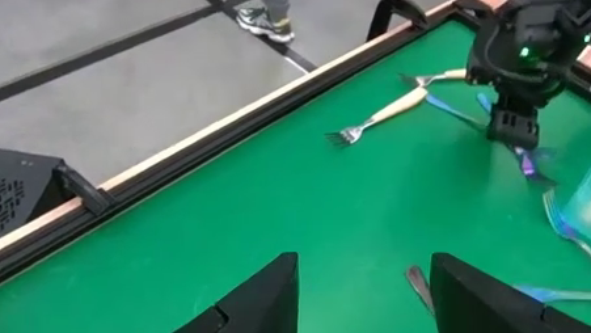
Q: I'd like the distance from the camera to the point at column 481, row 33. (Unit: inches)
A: 18.6
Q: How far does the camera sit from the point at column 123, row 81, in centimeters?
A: 182.5
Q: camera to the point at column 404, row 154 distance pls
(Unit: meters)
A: 0.567
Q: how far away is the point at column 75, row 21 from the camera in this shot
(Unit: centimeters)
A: 204.4
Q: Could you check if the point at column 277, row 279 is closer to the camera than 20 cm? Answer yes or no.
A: Yes
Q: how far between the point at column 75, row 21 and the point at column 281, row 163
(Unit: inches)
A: 75.3
